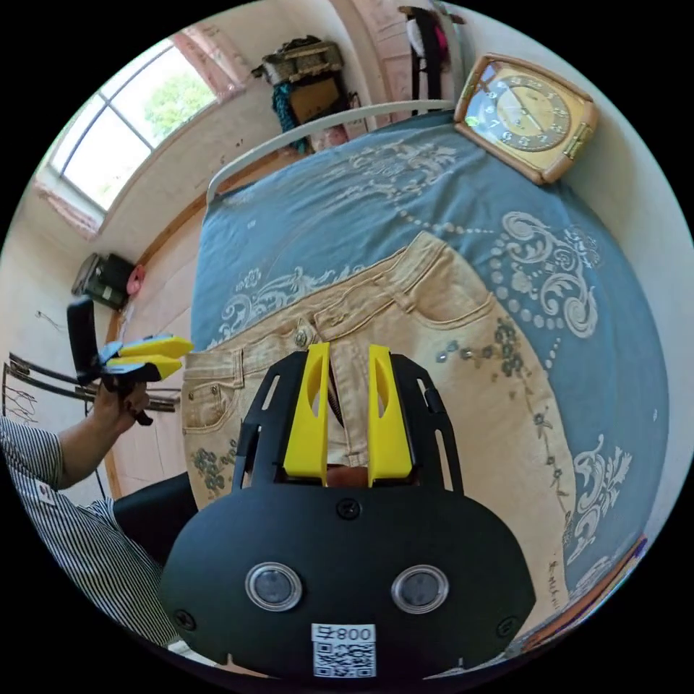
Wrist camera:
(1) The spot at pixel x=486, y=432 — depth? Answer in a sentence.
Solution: The distance from the camera to the spot at pixel x=486, y=432 is 191 mm.
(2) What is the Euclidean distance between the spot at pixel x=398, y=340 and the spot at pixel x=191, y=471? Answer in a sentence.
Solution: The straight-line distance between the spot at pixel x=398, y=340 and the spot at pixel x=191, y=471 is 367 mm.
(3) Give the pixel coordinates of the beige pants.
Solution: x=463, y=347
